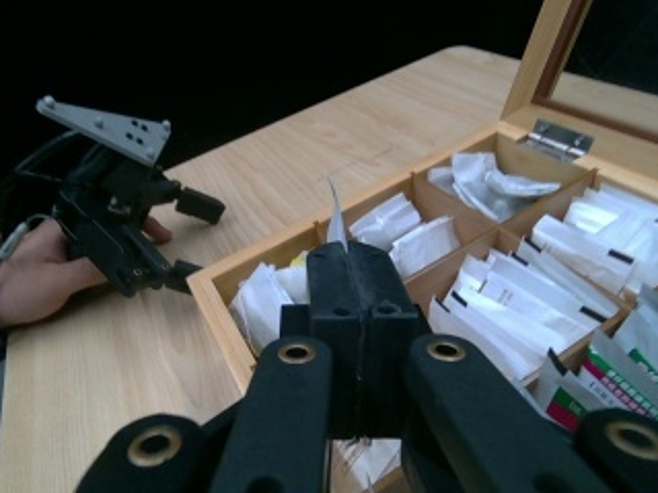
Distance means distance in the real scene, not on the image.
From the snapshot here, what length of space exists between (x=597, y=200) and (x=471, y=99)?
28.5 cm

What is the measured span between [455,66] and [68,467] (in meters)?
0.56

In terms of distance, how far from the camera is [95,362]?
30.9 centimetres

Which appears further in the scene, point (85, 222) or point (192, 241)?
point (192, 241)

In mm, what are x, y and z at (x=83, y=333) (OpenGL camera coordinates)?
(-188, -67, -332)

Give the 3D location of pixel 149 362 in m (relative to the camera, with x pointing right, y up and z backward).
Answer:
(-0.123, -0.080, -0.300)

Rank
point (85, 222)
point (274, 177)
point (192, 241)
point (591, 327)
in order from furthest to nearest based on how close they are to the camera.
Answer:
point (274, 177), point (192, 241), point (85, 222), point (591, 327)

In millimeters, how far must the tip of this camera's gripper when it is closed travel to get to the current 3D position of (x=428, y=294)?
113

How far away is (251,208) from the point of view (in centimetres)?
41.9

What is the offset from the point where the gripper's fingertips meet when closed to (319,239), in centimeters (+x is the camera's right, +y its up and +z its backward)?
(-0.9, 1.1, -14.9)

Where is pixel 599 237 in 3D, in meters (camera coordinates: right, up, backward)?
(0.127, 0.004, -0.216)

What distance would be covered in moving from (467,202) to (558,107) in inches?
3.30

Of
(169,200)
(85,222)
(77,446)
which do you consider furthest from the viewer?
(169,200)

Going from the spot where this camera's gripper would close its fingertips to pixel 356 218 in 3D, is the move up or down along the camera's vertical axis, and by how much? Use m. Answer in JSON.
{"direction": "up", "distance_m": 0.023}

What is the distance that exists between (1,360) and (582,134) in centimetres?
44.2

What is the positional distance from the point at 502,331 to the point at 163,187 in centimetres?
28.2

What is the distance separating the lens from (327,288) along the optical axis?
0.09m

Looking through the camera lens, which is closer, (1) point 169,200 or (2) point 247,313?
(2) point 247,313

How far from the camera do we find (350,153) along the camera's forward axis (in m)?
0.46

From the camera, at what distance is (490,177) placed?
26.4 cm

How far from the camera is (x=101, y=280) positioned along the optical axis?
32.9cm

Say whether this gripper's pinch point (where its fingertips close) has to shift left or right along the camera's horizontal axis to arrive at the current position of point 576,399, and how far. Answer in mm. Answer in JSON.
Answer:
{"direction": "right", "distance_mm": 77}

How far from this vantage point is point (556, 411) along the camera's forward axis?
15.7 cm

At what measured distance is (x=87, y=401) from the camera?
0.932 ft

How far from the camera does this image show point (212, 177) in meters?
0.47

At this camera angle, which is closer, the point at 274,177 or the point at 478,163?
the point at 478,163

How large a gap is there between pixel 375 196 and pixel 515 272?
3.75 inches
